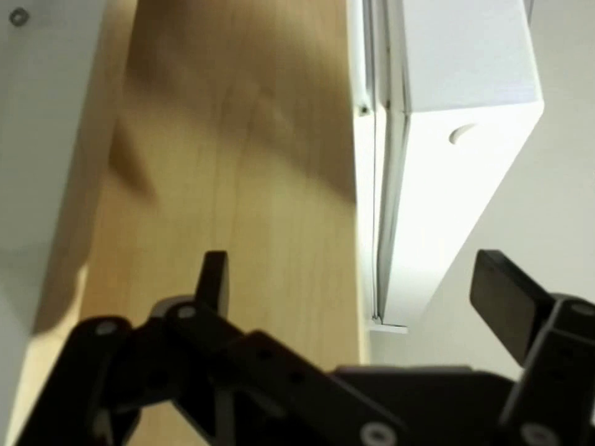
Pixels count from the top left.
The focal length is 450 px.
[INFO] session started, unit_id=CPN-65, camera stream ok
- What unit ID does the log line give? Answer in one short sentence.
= The log line gives the unit ID as CPN-65.
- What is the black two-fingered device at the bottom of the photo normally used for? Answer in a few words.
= Grasping and holding objects
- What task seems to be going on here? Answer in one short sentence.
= The open gripper seems to be moving near a white boxy object, but the exact task isn't clear.
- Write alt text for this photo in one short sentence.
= Open black gripper fingers in front of a light wood surface and a white boxy object.
- Judging by depth only, is pixel (559, 56) nearer to the viewer than the plain wood panel at pixel (254, 241)?
= No
